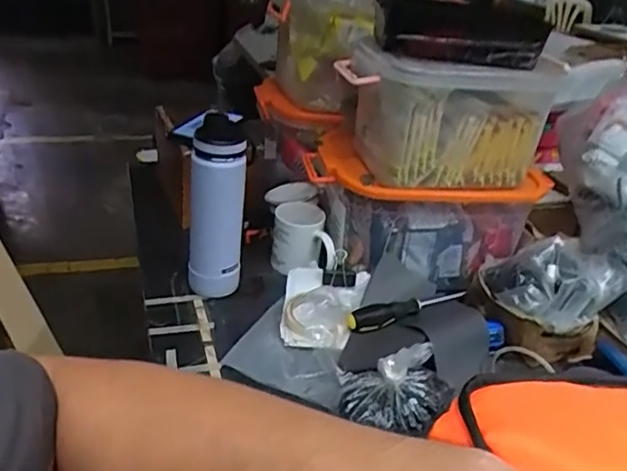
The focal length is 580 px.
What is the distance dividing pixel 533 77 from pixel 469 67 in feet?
0.314

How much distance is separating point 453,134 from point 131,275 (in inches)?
67.71

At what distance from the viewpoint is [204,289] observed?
862 millimetres

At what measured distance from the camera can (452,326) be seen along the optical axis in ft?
2.620

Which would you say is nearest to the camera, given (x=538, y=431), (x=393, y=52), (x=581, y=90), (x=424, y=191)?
(x=538, y=431)

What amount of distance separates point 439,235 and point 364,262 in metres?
0.119

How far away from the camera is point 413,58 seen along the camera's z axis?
73.1cm

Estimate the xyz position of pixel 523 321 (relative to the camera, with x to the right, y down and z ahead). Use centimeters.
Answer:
(28.3, 11.6, 78.4)

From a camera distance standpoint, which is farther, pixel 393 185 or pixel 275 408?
pixel 393 185

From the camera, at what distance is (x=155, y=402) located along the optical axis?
0.309 metres

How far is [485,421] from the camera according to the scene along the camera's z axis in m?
0.404

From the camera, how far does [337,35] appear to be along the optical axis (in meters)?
0.916

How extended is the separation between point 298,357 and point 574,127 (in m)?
0.589

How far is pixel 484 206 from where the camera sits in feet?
2.858

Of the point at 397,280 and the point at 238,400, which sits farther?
the point at 397,280

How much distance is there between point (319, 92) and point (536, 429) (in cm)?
74.0

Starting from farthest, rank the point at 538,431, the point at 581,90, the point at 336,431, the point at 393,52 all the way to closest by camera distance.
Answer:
the point at 581,90 → the point at 393,52 → the point at 538,431 → the point at 336,431

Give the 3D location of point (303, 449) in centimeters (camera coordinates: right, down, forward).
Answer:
(-0.5, 10.4, 28.2)

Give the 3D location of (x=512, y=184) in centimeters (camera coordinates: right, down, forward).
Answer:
(29.3, -7.6, 85.6)

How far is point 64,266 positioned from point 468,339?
74.44 inches

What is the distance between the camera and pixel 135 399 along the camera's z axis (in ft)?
1.024

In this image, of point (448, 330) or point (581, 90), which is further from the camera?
point (581, 90)

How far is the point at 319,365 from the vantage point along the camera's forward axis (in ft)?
2.464
